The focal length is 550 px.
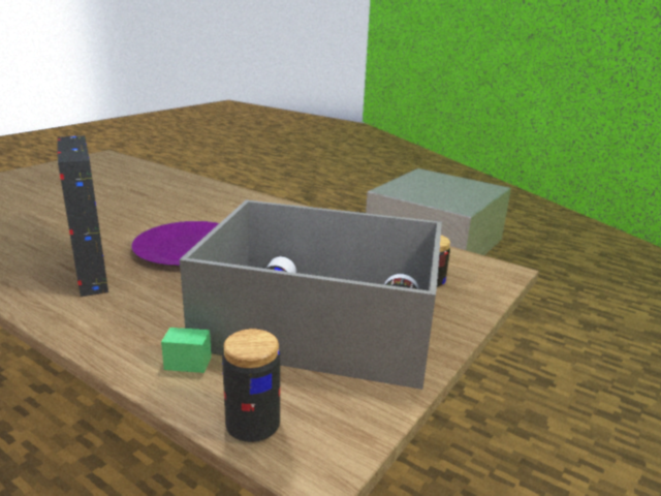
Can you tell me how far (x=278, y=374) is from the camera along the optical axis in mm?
722

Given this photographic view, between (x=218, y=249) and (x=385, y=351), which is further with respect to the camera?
(x=218, y=249)

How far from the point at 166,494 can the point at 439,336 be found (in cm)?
86.5

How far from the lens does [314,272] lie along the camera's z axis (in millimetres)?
1152

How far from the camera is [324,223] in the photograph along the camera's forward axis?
1102mm

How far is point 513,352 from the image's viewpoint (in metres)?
2.028

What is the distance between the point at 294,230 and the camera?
1.123 meters

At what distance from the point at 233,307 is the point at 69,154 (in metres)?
0.447

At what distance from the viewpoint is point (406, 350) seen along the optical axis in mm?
838

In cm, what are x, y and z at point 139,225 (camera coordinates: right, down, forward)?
(-49.6, -5.8, 141.9)

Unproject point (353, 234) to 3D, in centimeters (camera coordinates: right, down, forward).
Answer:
(4.7, -2.8, 109.8)

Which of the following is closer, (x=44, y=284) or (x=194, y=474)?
(x=44, y=284)

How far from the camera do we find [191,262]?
85.8 cm

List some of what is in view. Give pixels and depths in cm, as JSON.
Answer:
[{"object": "box", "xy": [82, 215], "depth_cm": 101.5}, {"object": "jar", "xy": [251, 384], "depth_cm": 69.6}]

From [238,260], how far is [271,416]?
17.08 inches

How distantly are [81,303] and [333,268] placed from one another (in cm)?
50.0

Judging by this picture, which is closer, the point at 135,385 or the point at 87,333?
the point at 135,385

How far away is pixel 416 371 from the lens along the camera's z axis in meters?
0.848
